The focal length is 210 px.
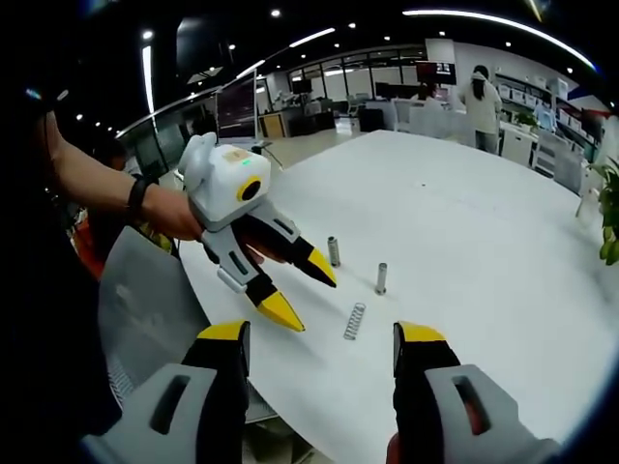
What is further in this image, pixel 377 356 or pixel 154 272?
pixel 154 272

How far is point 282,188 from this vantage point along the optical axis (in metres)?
0.619

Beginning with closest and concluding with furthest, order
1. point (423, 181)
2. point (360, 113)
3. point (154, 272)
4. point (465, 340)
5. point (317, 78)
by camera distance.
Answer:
point (465, 340)
point (154, 272)
point (423, 181)
point (360, 113)
point (317, 78)

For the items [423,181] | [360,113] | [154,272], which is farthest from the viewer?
[360,113]

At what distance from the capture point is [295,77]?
4.758 m

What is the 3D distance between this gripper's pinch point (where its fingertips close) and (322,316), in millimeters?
159

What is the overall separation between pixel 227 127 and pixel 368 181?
0.559 meters

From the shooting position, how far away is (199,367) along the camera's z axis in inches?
2.22

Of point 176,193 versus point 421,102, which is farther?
point 421,102

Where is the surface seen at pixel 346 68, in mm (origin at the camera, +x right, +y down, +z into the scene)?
(852, -4890, 4453)

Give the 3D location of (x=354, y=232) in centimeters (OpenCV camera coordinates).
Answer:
(7.3, -0.7, 40.2)

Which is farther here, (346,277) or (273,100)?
(273,100)

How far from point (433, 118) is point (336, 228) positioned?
3.737 ft

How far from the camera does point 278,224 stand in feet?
0.727

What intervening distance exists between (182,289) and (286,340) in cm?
28.4

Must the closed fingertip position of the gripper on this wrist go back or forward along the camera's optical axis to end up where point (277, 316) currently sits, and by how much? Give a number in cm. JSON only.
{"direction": "forward", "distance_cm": 5.1}

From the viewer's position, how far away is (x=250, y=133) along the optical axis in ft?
1.817

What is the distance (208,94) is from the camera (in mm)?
4240

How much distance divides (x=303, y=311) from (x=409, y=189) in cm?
41.1

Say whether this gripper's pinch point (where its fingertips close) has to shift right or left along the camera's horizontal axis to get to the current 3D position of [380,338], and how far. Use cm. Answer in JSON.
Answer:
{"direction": "right", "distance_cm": 7.8}

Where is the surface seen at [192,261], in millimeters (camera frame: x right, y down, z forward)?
(-295, 61, 420)

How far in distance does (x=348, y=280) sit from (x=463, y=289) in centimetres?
19.0

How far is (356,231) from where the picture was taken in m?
0.403

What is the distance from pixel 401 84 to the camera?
435.6 centimetres

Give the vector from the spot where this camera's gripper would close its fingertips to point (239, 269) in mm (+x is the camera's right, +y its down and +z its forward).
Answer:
(-76, -31, 52)

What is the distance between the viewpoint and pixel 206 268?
395 millimetres

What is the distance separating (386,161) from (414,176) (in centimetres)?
14.7
